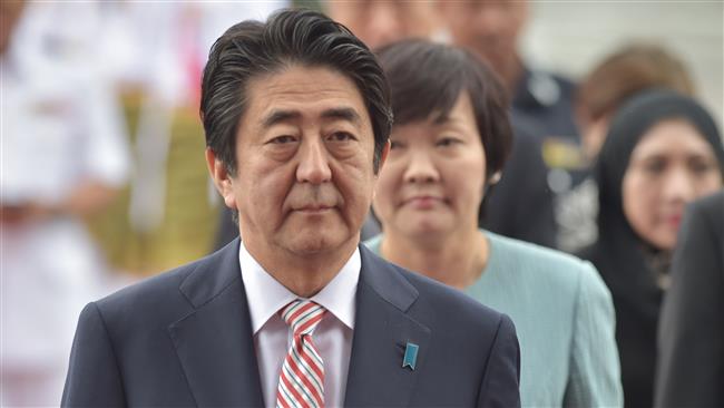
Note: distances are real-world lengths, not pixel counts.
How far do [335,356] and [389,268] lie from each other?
0.42 m

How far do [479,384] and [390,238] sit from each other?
8.65 feet

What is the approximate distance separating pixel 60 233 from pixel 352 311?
10.1 meters

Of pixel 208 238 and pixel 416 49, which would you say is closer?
pixel 416 49

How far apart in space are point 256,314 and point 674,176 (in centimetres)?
680

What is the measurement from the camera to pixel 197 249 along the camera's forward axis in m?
19.6

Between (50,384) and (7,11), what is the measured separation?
1.66m

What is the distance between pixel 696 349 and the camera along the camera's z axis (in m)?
11.0

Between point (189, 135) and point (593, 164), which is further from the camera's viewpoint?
point (189, 135)

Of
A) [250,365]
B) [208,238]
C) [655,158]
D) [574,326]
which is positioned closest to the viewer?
[250,365]

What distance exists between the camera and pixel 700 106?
48.0ft

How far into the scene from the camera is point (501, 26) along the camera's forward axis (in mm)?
15656

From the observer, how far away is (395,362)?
7.49 metres

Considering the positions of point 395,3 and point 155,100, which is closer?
point 395,3

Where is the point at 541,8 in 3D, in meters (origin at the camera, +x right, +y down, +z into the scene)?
(1.41, -1.53, 29.08)

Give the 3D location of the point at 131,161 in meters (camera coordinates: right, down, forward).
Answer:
(-1.22, -0.23, 19.72)

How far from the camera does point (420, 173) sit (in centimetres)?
977

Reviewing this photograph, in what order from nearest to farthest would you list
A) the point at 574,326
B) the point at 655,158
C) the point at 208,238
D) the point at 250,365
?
the point at 250,365
the point at 574,326
the point at 655,158
the point at 208,238

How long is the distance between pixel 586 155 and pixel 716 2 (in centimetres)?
1241

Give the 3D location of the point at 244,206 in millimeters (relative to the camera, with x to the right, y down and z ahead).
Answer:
(-240, 6, 7574)

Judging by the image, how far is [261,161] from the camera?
291 inches

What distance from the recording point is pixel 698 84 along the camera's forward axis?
94.4 feet

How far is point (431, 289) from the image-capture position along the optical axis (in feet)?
25.6
